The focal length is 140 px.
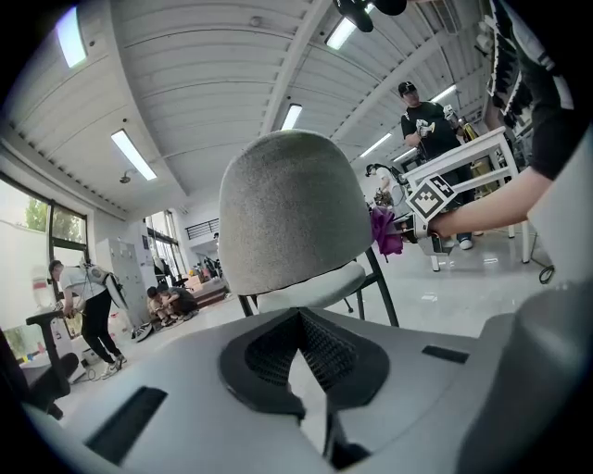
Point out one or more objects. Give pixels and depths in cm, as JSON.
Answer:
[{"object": "purple cloth", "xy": [384, 231], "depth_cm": 32.9}]

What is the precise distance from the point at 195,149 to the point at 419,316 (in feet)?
12.28

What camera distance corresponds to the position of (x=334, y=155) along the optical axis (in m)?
0.24

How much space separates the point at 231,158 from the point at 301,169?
348.0 cm

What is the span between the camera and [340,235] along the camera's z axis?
0.829 feet

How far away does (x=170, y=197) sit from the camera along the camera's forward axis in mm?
2764

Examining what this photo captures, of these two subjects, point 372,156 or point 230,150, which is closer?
point 230,150

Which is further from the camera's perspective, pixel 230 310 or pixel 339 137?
pixel 339 137

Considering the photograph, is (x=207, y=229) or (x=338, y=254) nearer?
(x=338, y=254)

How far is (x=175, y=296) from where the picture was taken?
1770 millimetres

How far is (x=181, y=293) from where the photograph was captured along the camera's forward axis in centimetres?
187.7

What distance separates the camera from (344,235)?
0.840ft

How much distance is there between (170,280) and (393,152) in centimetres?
1014.4

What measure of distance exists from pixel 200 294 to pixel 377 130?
6.57 m

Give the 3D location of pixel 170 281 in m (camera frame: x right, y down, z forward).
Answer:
(-4.195, 1.448, 3.593)

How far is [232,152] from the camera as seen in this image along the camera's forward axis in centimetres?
263.3

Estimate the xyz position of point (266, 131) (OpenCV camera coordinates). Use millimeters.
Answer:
(-580, -2020, 2256)

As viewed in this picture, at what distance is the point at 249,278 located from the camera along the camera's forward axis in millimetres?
268
